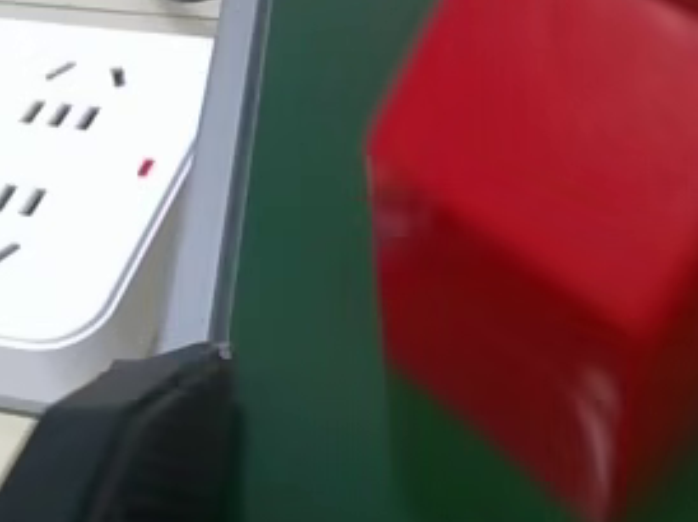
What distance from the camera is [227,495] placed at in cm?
9.9

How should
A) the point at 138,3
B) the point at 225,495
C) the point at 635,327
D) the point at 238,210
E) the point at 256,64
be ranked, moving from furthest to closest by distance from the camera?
1. the point at 138,3
2. the point at 256,64
3. the point at 238,210
4. the point at 225,495
5. the point at 635,327

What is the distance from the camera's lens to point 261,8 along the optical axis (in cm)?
16.2

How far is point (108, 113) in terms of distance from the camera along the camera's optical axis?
22.4 centimetres

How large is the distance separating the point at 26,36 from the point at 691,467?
0.201m

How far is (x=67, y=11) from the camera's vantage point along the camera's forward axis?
0.993 ft

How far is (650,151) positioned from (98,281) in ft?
0.436

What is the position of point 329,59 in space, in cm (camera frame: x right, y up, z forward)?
(-0.3, 3.0, 15.0)

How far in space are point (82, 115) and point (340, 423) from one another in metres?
0.141

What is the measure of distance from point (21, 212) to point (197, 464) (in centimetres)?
12.9

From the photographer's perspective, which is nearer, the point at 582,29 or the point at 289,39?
the point at 582,29

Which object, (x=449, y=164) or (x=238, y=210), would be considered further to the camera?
(x=238, y=210)

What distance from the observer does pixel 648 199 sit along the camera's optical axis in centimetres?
7.8

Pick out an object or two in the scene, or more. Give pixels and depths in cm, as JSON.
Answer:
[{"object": "block", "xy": [655, 87], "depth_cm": 7.9}]

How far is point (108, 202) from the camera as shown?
0.672ft

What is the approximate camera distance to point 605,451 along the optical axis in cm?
8.8

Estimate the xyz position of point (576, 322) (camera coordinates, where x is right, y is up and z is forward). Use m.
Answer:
(0.019, -0.005, 0.082)

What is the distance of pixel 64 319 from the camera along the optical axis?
18.6 cm
